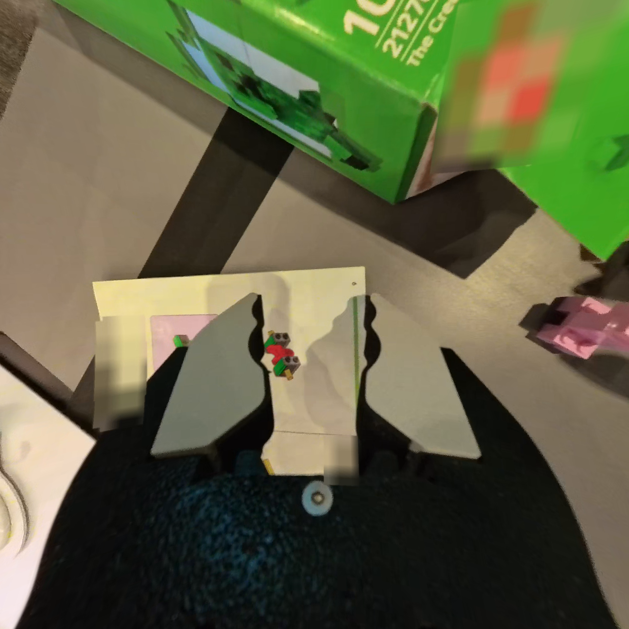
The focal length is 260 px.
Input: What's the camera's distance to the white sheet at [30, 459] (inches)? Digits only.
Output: 7.8
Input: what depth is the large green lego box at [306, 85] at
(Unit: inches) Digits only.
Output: 3.5
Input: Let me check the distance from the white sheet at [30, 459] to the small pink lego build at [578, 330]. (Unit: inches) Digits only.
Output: 13.9
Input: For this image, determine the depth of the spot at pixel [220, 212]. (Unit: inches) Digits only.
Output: 6.4
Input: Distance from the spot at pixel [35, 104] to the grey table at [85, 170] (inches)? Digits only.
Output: 2.3
